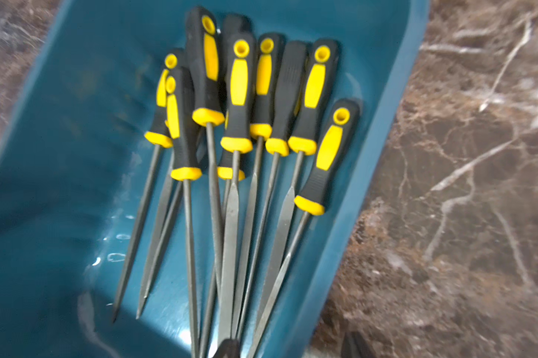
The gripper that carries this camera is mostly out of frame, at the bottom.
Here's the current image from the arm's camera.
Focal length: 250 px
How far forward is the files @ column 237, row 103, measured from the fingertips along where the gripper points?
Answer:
8.5 centimetres
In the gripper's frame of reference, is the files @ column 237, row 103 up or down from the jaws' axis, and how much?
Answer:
up 7.6 centimetres
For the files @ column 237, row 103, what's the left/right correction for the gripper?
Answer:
left 3.0 centimetres
